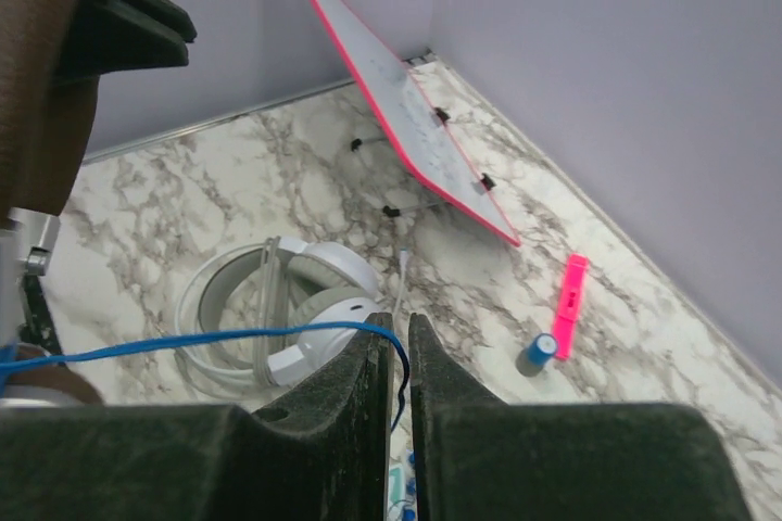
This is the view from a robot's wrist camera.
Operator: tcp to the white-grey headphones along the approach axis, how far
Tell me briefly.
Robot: 227 mm ahead.
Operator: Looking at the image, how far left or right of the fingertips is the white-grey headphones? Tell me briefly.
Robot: 99 mm left.
